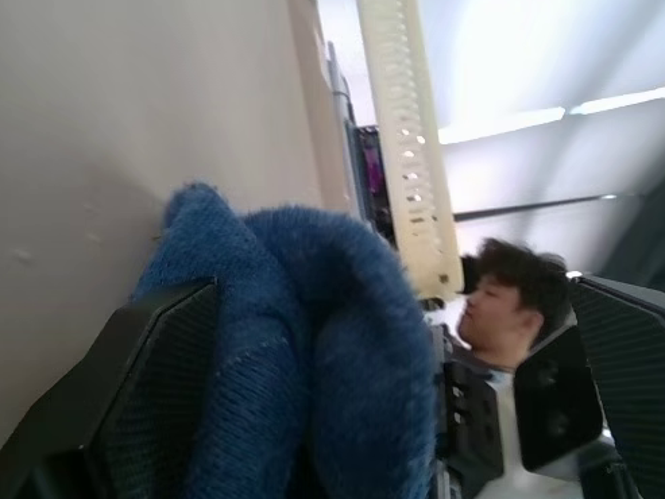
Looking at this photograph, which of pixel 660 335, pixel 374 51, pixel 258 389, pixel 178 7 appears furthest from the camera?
pixel 374 51

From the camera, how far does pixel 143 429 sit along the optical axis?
2.72 inches

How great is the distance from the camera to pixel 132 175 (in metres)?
0.113

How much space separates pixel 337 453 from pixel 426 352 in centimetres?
2.4

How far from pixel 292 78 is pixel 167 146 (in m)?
0.259

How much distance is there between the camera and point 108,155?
104 mm

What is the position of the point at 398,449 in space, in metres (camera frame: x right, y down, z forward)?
(0.010, 0.032, 0.084)

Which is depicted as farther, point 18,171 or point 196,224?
point 196,224

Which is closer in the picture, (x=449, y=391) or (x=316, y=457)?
(x=316, y=457)

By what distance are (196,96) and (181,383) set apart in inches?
4.11

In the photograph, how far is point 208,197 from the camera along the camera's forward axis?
11.3 centimetres

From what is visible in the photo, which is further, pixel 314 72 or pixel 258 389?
pixel 314 72

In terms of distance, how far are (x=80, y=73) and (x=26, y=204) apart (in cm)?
3.3

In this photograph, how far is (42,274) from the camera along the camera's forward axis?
0.077m

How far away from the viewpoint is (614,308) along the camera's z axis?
8.4cm

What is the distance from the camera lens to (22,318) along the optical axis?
71 millimetres

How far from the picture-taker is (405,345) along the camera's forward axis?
0.088 metres

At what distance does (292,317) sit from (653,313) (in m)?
0.062

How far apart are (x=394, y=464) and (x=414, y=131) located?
368mm

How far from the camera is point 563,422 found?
0.556 ft

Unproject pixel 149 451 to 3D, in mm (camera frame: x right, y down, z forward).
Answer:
(-24, 27, 71)

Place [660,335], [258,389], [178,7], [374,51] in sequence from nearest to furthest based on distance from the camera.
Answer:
1. [660,335]
2. [258,389]
3. [178,7]
4. [374,51]

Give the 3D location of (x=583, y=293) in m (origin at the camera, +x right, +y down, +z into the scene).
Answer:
(0.046, 0.008, 0.097)
